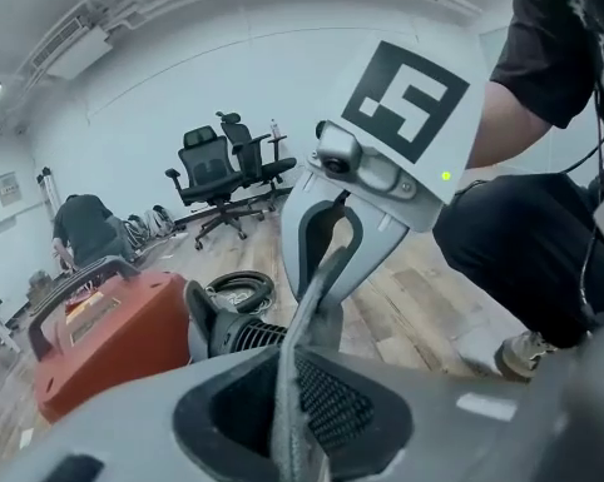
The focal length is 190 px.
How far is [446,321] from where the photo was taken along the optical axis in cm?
49.2

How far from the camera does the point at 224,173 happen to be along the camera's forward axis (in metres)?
1.743

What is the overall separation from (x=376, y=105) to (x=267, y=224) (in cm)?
154.1

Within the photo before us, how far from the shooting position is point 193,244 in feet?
5.130

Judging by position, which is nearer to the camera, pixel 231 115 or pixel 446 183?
pixel 446 183

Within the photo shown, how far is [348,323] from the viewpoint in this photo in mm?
586

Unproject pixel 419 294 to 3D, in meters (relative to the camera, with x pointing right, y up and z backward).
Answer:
(0.425, -0.186, -0.616)

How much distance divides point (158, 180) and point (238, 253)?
6.828ft

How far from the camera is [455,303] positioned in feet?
1.764

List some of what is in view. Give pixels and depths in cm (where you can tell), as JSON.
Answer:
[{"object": "bag", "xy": [305, 313], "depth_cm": 14.4}, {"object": "inlet", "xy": [243, 337]}]

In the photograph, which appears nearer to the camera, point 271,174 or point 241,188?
point 271,174

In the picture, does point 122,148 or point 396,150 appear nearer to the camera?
point 396,150

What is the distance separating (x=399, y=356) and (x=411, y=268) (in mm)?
419

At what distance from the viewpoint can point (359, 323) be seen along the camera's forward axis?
0.577m

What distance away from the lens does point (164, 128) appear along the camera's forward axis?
1.947 meters

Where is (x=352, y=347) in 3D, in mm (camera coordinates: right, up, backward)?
(155, -310, -502)

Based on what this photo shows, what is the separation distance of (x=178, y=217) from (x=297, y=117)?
2159mm

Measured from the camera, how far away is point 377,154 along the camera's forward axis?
0.392 feet
